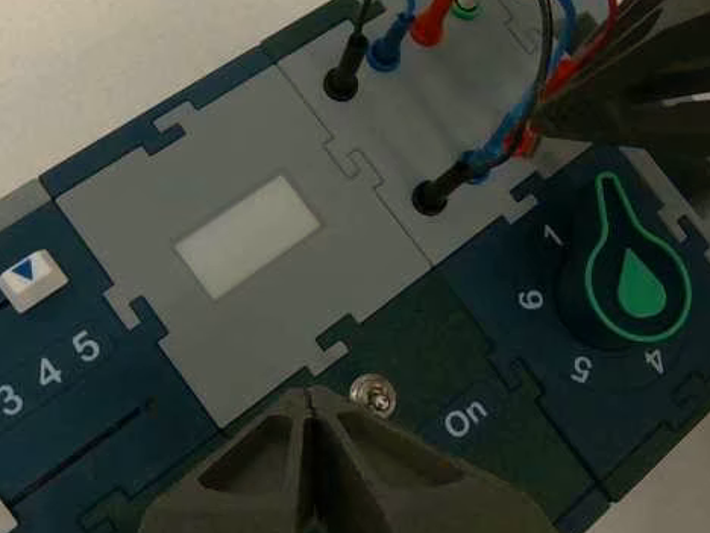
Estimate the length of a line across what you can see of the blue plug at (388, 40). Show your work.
Actual size ≈ 2.2 cm
Endpoints: (379, 70), (397, 16)
Size in pixels = √((397 - 379)² + (70 - 16)²) = 57 px
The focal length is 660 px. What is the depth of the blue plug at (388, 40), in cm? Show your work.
Distance = focal length × actual size / size in pixels = 660 × 2.2 / 57 = 25.5 cm
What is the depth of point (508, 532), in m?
0.066
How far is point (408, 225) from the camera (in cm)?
24.8
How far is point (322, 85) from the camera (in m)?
0.254
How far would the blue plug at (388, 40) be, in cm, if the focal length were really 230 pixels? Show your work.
Distance = focal length × actual size / size in pixels = 230 × 2.2 / 57 = 8.9 cm
